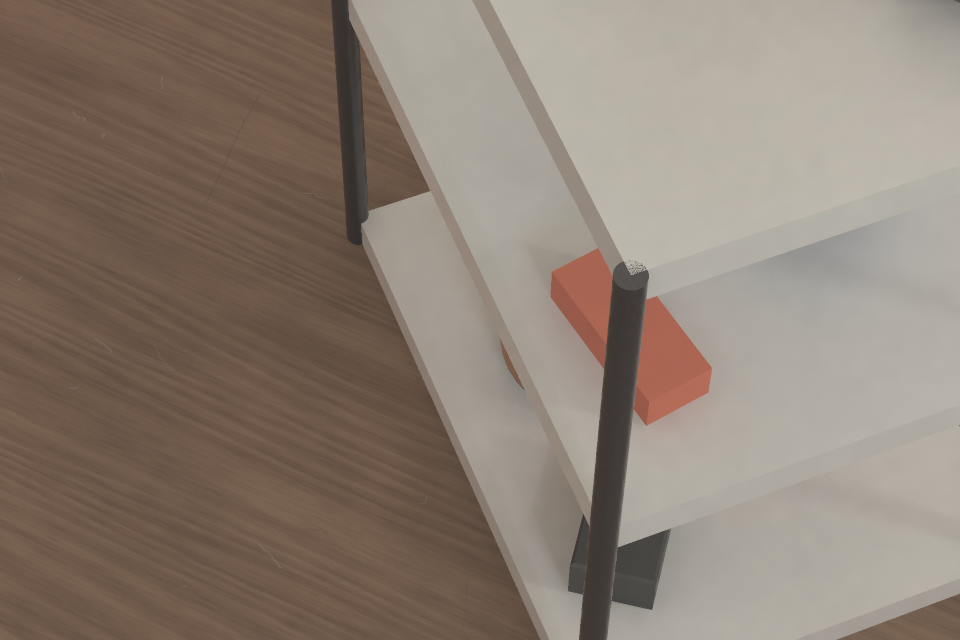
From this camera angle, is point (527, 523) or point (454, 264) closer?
point (527, 523)

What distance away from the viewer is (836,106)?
68.2 cm

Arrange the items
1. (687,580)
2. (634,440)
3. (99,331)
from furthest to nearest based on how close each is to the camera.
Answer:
1. (99,331)
2. (687,580)
3. (634,440)

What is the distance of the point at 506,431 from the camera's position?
0.956 m

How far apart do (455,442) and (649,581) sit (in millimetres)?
105

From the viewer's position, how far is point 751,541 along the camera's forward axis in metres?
0.932

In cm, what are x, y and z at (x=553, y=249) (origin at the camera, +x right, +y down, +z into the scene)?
(2.4, -2.3, 82.8)

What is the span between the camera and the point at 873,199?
66.9 cm

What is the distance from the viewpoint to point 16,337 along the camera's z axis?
0.994 meters

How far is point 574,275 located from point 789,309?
7.1 cm

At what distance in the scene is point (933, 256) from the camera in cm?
82.8

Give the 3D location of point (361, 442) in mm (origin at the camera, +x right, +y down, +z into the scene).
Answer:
(-45, 47, 970)

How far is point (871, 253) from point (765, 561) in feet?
0.492

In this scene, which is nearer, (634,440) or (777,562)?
(634,440)

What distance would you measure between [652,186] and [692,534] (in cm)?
29.1

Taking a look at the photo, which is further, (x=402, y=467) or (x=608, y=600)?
(x=402, y=467)

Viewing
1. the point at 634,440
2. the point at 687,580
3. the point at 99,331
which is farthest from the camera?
the point at 99,331

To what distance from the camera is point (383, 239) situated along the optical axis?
1002 millimetres

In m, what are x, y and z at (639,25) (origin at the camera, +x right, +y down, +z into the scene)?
(0.044, -0.081, 0.696)

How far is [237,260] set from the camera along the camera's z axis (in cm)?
101.4

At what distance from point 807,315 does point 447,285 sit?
0.212 m

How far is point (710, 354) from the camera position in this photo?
2.648ft

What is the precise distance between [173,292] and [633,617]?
231mm
